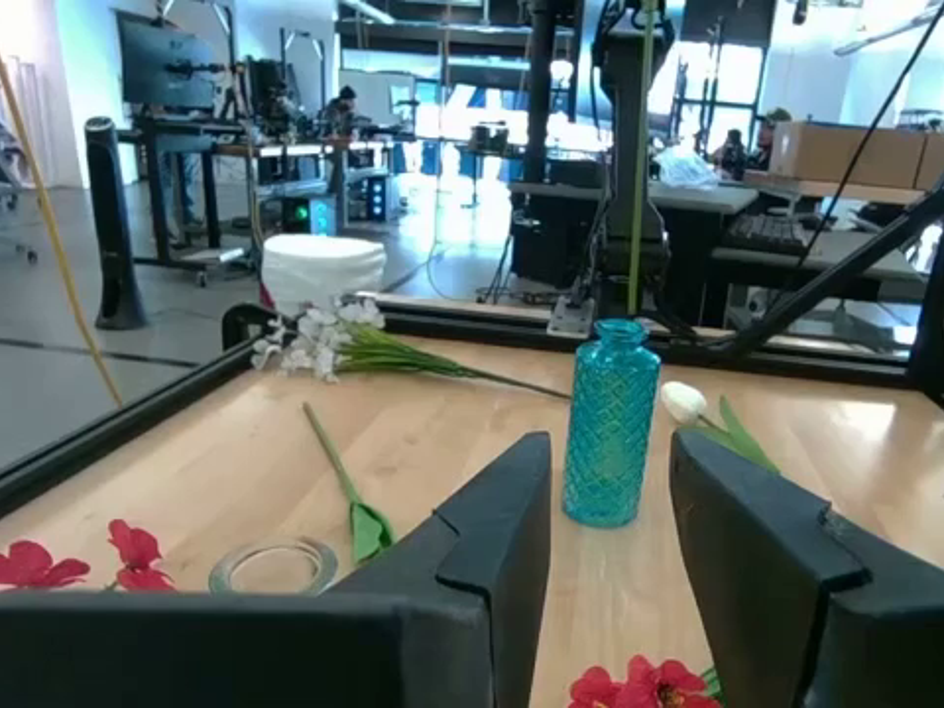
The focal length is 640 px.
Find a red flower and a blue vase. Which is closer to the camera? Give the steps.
Red flower: at (24, 569), depth ≈ 24.0 cm
Blue vase: at (618, 366), depth ≈ 39.2 cm
Comparison: 24.0 < 39.2
Closer to the camera: red flower
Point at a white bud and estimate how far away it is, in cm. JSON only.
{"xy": [685, 402], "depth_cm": 58.8}
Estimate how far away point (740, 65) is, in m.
4.06
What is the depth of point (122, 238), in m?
3.06
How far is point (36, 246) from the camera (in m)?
4.13
